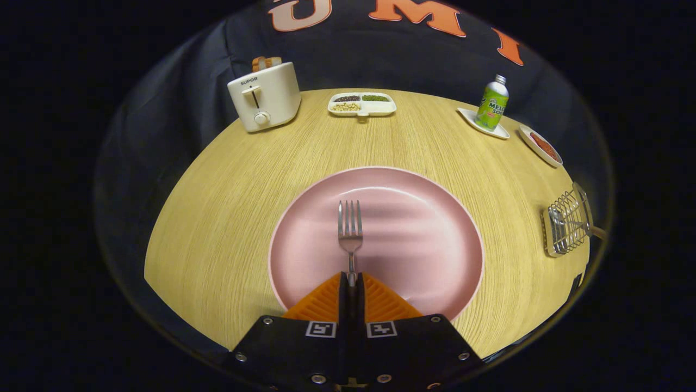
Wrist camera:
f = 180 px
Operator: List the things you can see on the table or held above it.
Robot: There is a pink plate, a fork, a white toaster with bread, a white divided tray, a green bottle on a small white dish, another dish with something red, and a wire rack.
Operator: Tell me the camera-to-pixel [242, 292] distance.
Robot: Somewhere near 155 millimeters.
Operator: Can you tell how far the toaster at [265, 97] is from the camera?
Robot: Looks like 254 millimeters.
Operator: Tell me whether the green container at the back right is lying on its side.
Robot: No, it's upright.
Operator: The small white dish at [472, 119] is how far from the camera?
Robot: It's roughly 350 millimeters from the lens.
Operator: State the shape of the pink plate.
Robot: Round
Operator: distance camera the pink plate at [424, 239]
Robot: Roughly 179 millimeters.
